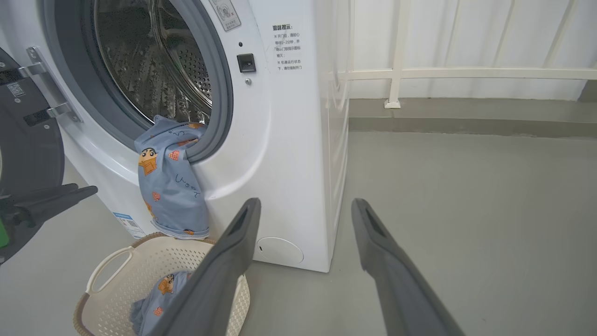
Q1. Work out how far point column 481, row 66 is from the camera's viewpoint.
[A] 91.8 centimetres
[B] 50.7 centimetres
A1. A

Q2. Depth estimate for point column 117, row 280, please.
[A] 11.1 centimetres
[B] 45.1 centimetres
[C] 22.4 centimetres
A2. B

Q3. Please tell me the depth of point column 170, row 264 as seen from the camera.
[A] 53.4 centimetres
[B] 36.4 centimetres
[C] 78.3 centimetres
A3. A

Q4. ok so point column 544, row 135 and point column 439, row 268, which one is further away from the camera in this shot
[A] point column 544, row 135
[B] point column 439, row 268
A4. A

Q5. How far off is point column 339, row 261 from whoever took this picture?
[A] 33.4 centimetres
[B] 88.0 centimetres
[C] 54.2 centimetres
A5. C

